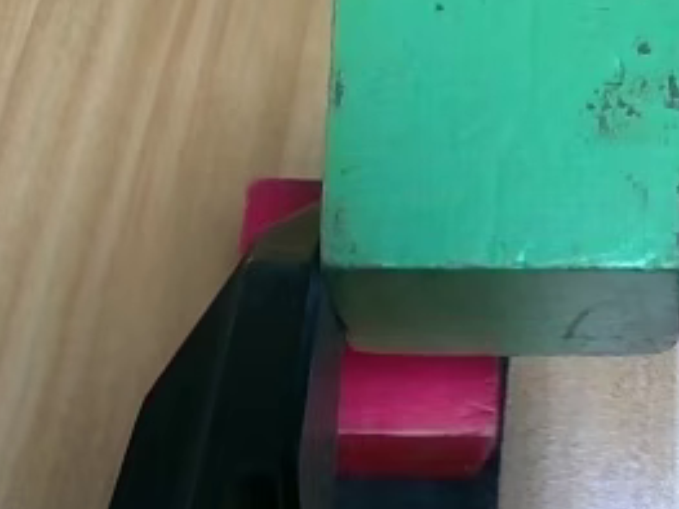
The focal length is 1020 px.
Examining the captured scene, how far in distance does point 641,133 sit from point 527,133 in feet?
0.034

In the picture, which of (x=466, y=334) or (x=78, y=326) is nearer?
(x=466, y=334)

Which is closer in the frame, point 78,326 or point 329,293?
point 329,293

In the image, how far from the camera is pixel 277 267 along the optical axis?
98 millimetres

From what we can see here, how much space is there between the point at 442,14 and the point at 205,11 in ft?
0.432

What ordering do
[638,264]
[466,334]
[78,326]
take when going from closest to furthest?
[638,264] → [466,334] → [78,326]

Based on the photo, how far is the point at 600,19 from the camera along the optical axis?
0.094m

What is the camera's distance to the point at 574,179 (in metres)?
0.090

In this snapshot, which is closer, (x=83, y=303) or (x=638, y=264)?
(x=638, y=264)

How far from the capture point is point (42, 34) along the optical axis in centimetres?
21.7

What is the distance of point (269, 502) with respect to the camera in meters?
0.080

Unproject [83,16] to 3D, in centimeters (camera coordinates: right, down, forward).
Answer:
(-5.3, -5.0, 21.9)

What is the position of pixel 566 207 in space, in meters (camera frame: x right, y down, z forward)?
(0.020, -0.004, 0.089)

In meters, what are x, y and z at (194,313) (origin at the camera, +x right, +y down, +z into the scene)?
(-0.026, 0.011, 0.194)

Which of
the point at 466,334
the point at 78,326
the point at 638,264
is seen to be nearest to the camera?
the point at 638,264

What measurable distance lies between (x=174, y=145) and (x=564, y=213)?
130 millimetres

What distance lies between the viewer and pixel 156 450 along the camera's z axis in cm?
8.3

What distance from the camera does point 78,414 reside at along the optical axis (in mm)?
188

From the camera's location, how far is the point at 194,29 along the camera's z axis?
0.217m

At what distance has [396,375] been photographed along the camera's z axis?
14.7 cm

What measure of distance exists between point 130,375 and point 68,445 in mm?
16

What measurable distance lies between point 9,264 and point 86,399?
3.1 centimetres

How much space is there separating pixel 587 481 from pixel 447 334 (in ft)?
0.263
